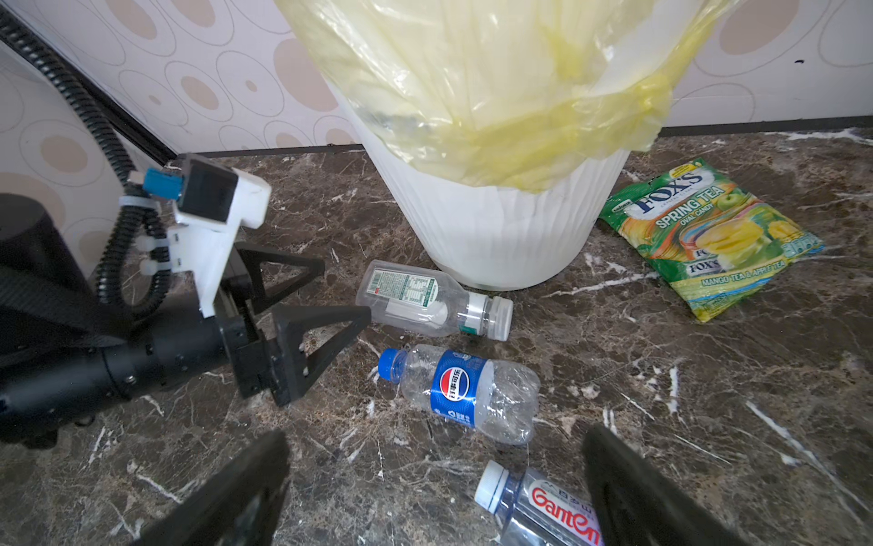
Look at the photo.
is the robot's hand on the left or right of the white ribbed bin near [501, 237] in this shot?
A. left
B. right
A. left

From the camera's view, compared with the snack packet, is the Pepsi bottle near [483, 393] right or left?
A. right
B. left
B. left

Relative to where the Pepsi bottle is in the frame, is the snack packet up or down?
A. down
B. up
B. up

